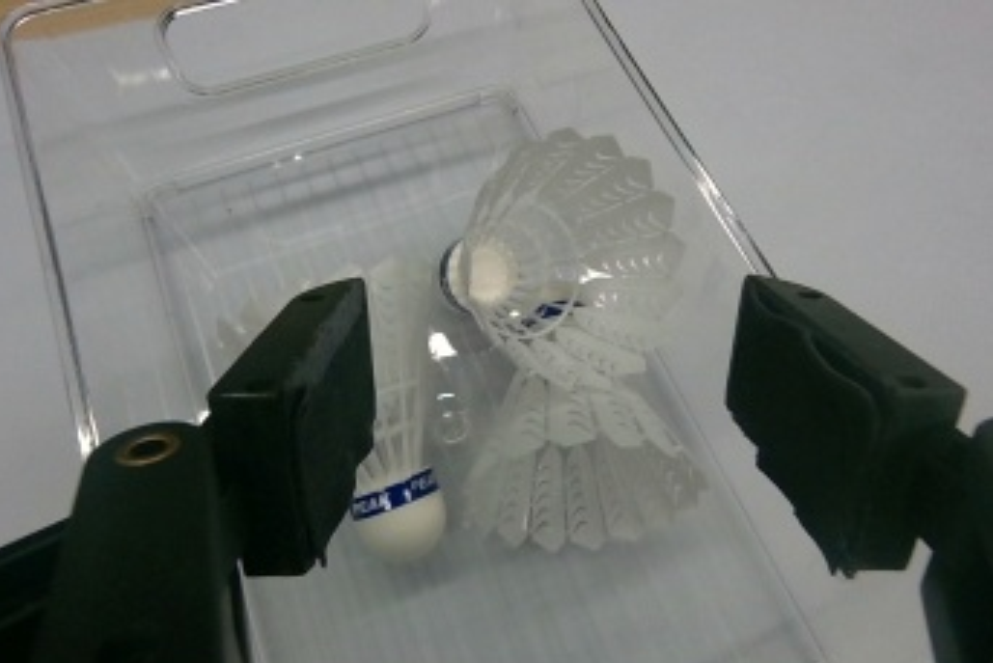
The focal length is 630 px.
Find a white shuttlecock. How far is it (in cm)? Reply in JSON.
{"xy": [557, 267], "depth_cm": 18.2}
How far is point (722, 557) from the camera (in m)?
0.198
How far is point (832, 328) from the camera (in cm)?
8.7
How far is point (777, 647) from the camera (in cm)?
18.9
